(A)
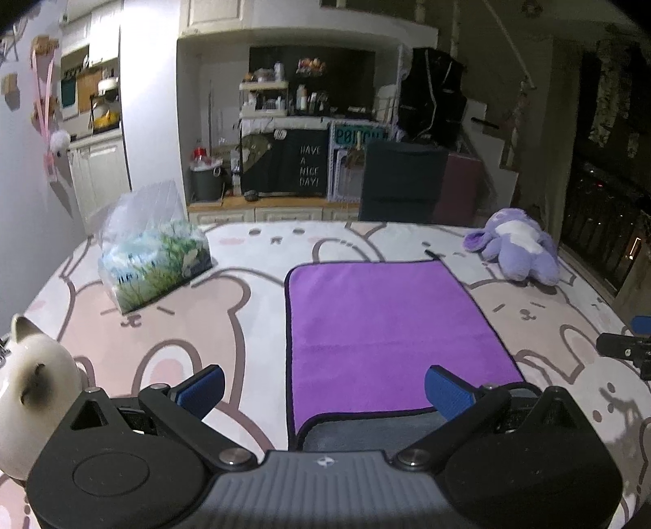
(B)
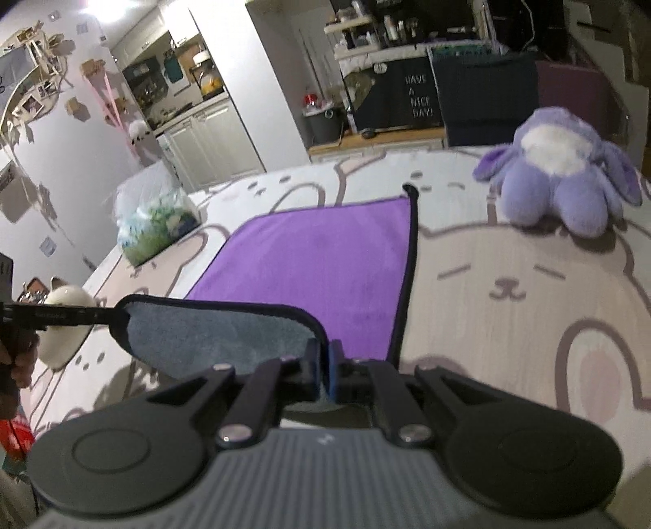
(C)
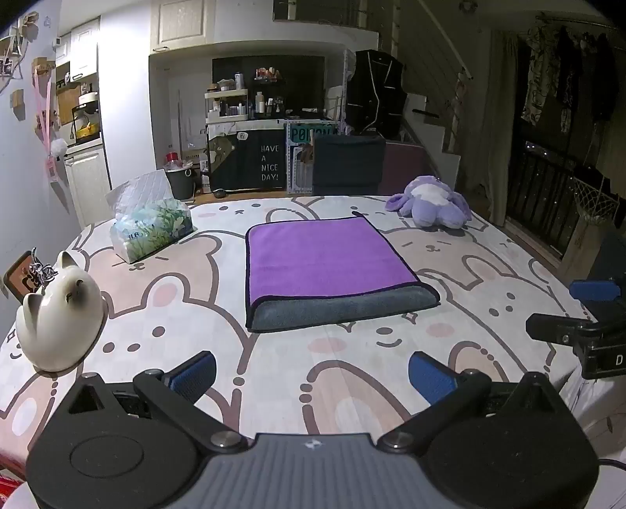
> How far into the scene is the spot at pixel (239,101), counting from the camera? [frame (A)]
Looks like 1.77 m.
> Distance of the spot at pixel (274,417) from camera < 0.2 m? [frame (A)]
no
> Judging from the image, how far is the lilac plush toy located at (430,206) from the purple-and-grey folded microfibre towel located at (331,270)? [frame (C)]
Somewhere around 0.34 m.
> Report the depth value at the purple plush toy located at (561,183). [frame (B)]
It's 0.23 m away.
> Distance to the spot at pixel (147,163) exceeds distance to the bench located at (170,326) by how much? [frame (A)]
1.34 m.
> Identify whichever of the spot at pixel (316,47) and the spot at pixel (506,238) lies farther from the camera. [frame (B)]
Probably the spot at pixel (316,47).
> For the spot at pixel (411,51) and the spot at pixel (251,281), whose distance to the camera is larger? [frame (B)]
The spot at pixel (411,51) is farther.
